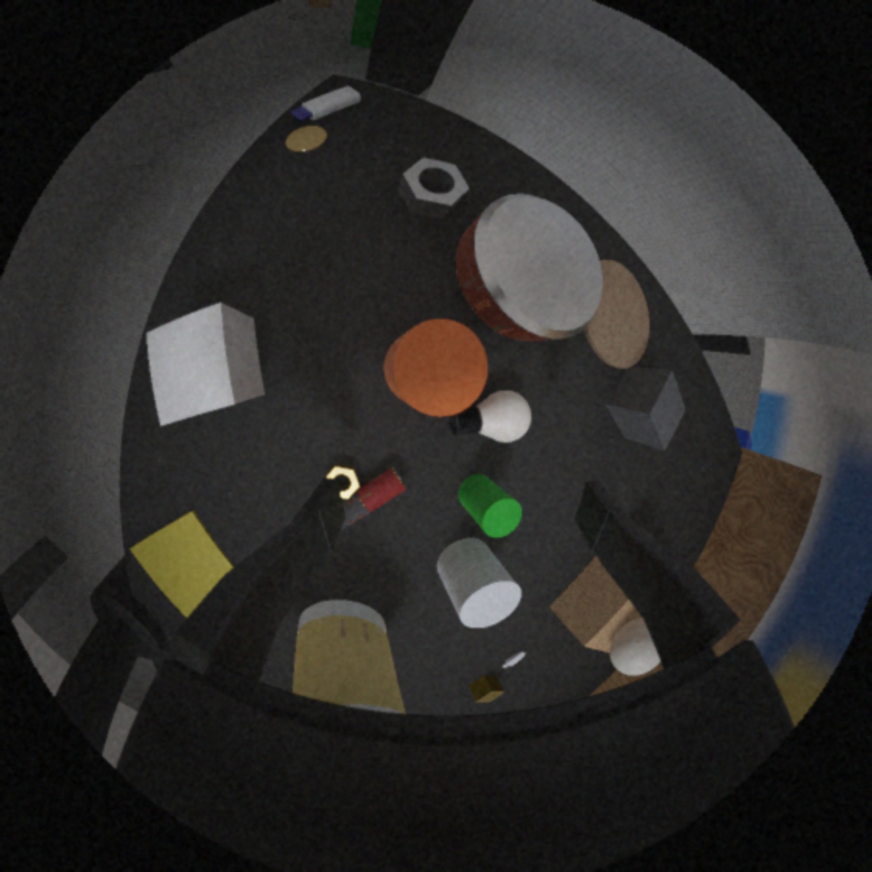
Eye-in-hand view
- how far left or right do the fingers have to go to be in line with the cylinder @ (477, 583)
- That's 0.01m right.
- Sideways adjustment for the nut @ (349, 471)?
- 0.06m left or so.
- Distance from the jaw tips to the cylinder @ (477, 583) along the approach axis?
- 0.01m more.
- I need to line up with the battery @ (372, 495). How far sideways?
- 0.04m left, roughly.
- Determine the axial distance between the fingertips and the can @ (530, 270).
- That'd be 0.05m.
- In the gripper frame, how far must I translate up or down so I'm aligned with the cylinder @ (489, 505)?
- It's 0.02m down.
